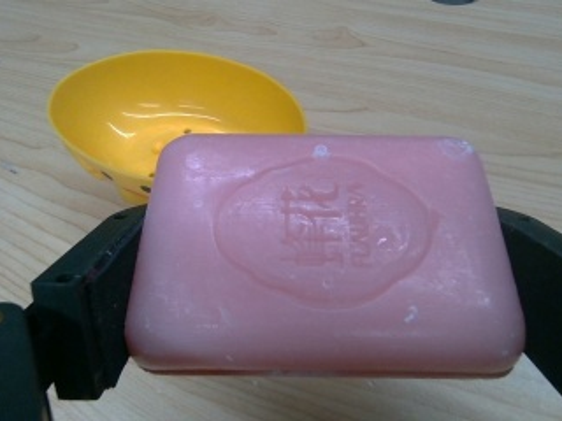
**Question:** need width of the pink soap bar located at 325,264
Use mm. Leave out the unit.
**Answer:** 49

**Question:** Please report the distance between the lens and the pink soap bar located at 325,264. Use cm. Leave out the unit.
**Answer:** 7.3

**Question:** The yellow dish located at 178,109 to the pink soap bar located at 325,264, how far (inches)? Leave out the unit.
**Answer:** 6.2

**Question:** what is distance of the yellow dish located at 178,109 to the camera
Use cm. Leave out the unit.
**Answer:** 20.3

